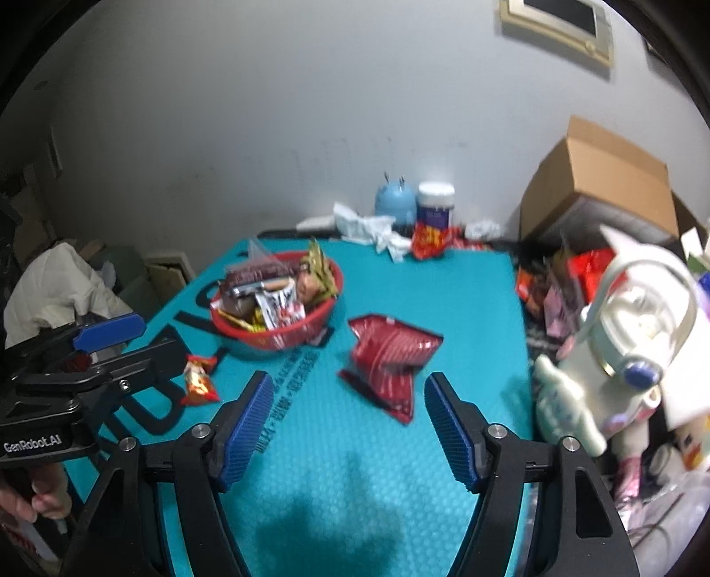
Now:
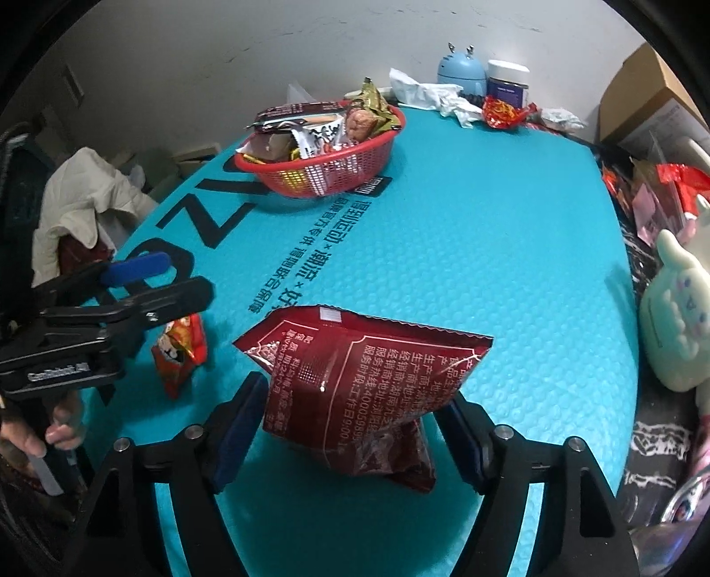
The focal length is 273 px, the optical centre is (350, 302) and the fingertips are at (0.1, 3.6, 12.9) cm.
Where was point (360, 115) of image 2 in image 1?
[307, 281]
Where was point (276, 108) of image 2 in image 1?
[242, 276]
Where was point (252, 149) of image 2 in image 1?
[224, 307]
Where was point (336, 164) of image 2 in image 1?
[290, 332]
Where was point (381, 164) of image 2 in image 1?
[326, 318]
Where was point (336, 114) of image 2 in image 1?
[288, 279]
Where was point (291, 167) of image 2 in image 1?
[257, 335]
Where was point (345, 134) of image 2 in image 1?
[296, 297]
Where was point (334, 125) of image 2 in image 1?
[287, 291]
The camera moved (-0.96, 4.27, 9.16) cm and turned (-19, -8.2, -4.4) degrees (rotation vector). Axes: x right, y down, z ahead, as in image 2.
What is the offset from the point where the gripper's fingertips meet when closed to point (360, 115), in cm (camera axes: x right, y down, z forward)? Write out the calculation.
Same point in image 1: (307, 281)
Lens distortion: too large to triangulate
Estimated depth ≈ 21.4 cm
Right of the camera ≈ 1.0 cm
Down from the camera ≈ -17.6 cm
Offset = (right, down, depth) - fingertips = (1.0, -17.6, 21.4) - (0.1, 3.6, 12.9) = (0.9, -21.2, 8.5) cm
Would closing now pinch that exact spot? no
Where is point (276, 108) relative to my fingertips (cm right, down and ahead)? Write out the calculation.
Same point in image 1: (242, 276)
Lens distortion: too large to triangulate
Estimated depth ≈ 20.2 cm
Right of the camera ≈ -6.9 cm
Down from the camera ≈ -18.1 cm
Offset = (right, down, depth) - fingertips = (-6.9, -18.1, 20.2) - (0.1, 3.6, 12.9) = (-7.0, -21.7, 7.3) cm
Would closing now pinch that exact spot? no
